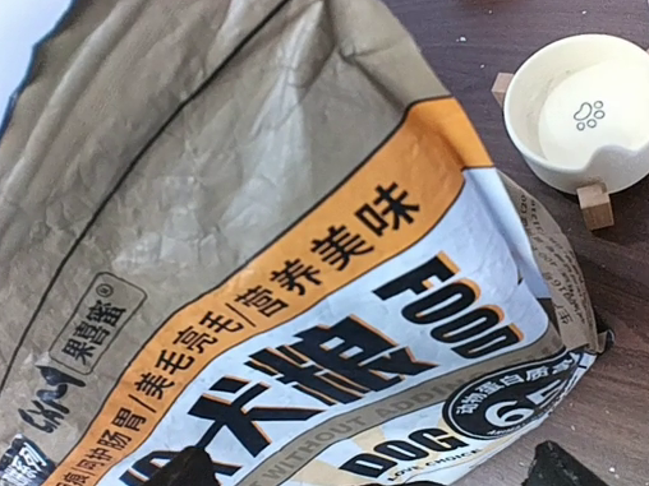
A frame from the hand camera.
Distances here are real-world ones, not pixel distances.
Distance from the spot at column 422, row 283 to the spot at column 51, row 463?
approx. 5.8 inches
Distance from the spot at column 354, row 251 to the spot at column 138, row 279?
approx. 1.8 inches
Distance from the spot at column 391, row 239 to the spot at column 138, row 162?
approx. 2.0 inches
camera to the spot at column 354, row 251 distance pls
approx. 3.4 inches
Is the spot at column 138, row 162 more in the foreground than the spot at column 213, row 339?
yes
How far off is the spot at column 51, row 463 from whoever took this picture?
approx. 5.0 inches
